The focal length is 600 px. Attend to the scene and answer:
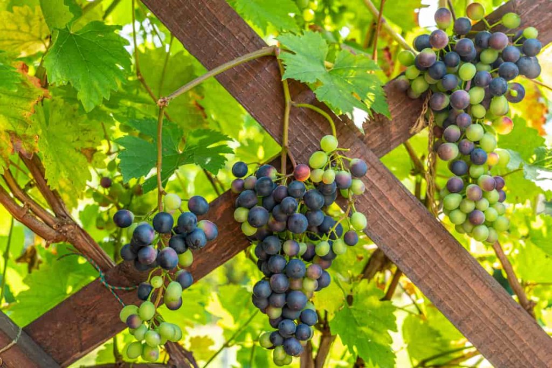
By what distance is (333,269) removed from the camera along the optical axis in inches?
44.9

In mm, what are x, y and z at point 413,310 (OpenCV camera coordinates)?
(488, 447, 2127)

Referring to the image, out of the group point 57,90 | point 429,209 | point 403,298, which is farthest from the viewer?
point 403,298

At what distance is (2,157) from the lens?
87cm

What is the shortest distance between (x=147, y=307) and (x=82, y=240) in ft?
0.82

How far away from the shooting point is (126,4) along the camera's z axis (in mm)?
1478

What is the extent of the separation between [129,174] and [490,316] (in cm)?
62

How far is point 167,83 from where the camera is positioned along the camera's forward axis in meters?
1.26

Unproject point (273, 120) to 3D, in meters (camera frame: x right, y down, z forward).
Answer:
(0.00, -0.10, 0.93)

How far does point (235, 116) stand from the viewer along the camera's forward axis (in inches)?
51.4

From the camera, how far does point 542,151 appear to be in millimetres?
1017

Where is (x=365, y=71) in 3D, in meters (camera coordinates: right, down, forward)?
(0.14, -0.17, 0.91)

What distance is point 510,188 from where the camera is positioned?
3.86 ft

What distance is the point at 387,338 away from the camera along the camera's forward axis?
108 cm

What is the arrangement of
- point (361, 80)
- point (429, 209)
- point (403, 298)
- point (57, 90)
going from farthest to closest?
point (403, 298)
point (429, 209)
point (57, 90)
point (361, 80)

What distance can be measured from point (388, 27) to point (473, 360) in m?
1.18

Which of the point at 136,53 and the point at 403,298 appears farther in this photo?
the point at 403,298

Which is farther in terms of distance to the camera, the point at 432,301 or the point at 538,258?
the point at 538,258

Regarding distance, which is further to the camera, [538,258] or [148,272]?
[538,258]

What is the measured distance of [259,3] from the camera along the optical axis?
98cm

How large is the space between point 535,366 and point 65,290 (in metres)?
0.87

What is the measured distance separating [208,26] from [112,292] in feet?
1.45

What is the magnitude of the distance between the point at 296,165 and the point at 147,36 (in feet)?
2.69
